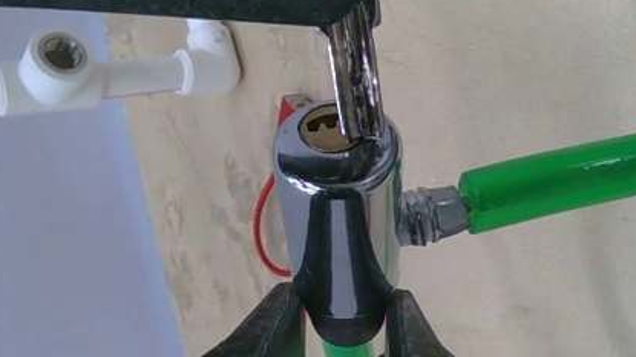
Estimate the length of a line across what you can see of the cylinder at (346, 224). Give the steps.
Actual size ~ 2.0 cm
Edge pixels: (284, 224), (396, 224)
Size in pixels = 396 - 284 = 112 px
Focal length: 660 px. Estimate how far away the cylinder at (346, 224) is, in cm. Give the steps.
Depth = focal length * actual size / size in pixels = 660 * 2.0 / 112 = 11.8 cm
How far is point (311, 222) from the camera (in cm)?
11.4
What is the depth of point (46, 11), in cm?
69.5
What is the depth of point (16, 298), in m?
0.62
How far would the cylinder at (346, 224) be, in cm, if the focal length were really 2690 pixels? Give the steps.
Depth = focal length * actual size / size in pixels = 2690 * 2.0 / 112 = 48.0 cm
